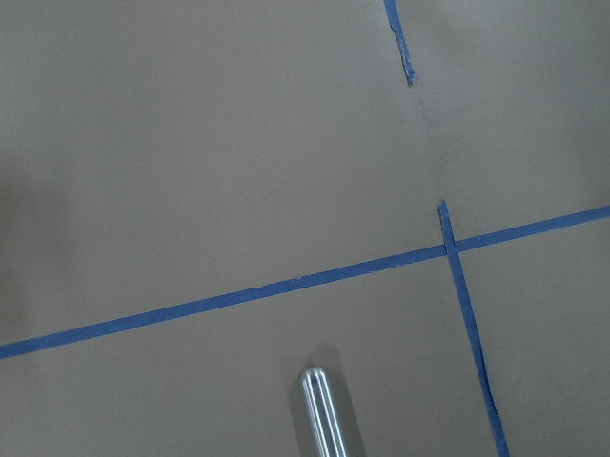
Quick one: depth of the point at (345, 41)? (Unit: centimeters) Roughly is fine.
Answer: 39 centimeters.
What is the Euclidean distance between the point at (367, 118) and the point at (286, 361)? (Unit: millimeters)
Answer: 214 millimeters.
